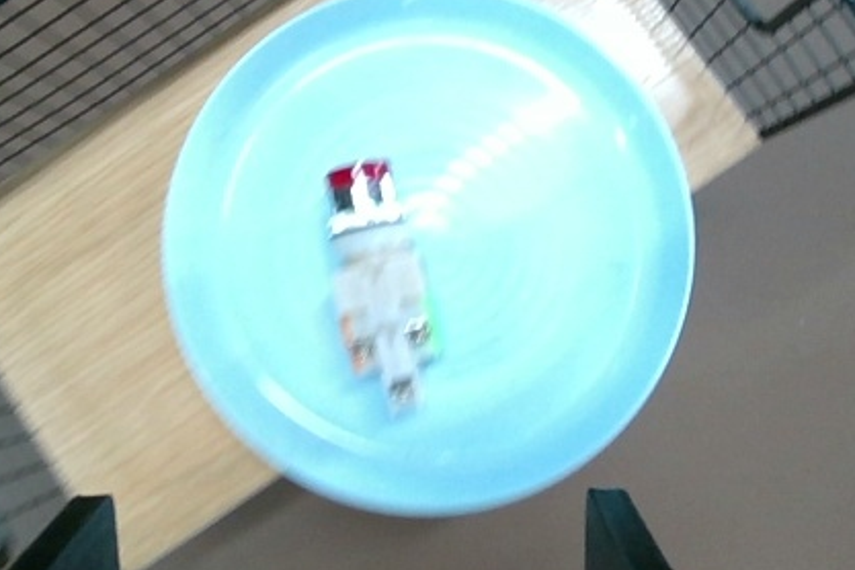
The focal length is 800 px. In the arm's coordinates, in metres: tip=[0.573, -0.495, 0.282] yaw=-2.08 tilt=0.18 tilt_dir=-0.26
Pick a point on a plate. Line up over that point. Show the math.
Plate: pixel (534, 160)
Spot straight below the gripper: (393, 413)
Gap right in the picture: about 0.053 m
Gap up in the picture: about 0.089 m
Picture right, in the arm's axes = (cos(yaw), sin(yaw)) = (cos(-2.08), sin(-2.08)) = (-0.487, -0.873)
Picture up, in the arm's axes = (-sin(yaw), cos(yaw)) = (0.873, -0.487)
Move = gap right * picture right + gap up * picture up = 0.053 * (-0.487, -0.873) + 0.089 * (0.873, -0.487) = (0.052, -0.090) m
Goal = tip + move = (0.573, -0.495) + (0.052, -0.090) = (0.625, -0.585) m
Distance to move = sqrt(0.052^2 + (-0.090)^2) = 0.104 m
Already lined up (within 0.02 m)? 0.104 >= 0.02, so no
